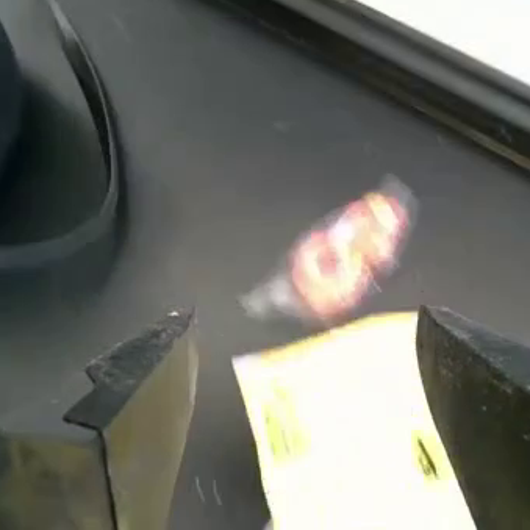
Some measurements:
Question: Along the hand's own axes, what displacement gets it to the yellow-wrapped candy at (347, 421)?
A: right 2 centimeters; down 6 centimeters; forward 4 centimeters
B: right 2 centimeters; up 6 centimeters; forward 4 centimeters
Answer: A

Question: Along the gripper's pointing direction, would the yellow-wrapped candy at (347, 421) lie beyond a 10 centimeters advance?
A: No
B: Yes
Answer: A

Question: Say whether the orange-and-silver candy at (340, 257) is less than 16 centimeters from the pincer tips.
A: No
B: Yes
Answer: B

